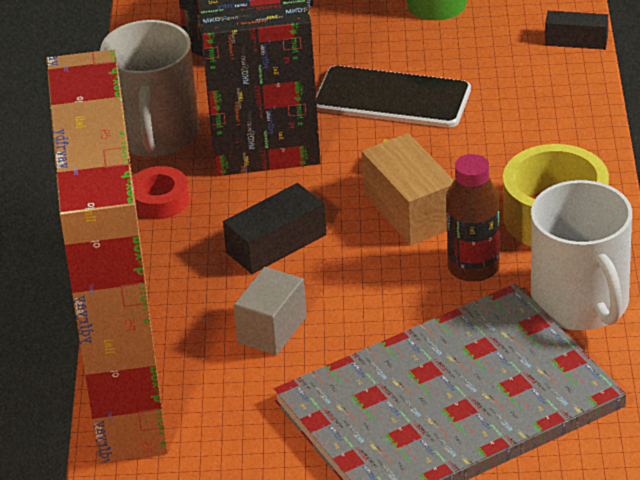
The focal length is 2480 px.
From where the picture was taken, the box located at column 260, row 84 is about 8ft away.
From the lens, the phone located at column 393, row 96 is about 8ft away.
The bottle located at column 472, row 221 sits 7ft from the camera.
